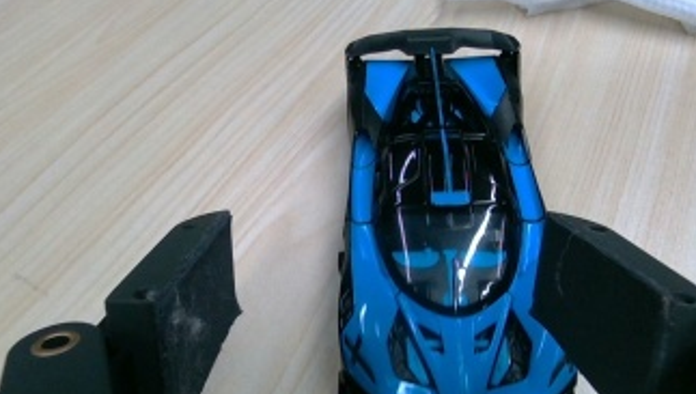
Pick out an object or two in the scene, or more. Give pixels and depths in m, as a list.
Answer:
- glossy blue-and-black toy car [442,252]: 0.139 m

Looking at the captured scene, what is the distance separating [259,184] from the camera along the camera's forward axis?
194 mm

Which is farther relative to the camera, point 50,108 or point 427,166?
point 50,108

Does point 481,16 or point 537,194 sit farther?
point 481,16

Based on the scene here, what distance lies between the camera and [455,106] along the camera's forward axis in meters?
0.172

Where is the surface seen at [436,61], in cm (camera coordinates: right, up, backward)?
(3.5, 5.3, -18.5)

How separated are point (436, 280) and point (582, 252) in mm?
60

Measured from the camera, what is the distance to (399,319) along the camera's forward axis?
0.431ft

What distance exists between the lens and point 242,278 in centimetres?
16.8

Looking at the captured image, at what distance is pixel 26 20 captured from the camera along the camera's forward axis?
11.20 inches

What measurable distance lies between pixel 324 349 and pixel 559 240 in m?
0.091

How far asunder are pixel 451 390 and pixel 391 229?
0.049 m

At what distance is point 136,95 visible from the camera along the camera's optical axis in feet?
0.767

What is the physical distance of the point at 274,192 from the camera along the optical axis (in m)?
0.191

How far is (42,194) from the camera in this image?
0.199 meters

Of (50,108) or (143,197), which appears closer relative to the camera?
(143,197)

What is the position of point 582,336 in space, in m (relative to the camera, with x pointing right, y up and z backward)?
(0.041, -0.025, -0.081)

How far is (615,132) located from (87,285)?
219mm
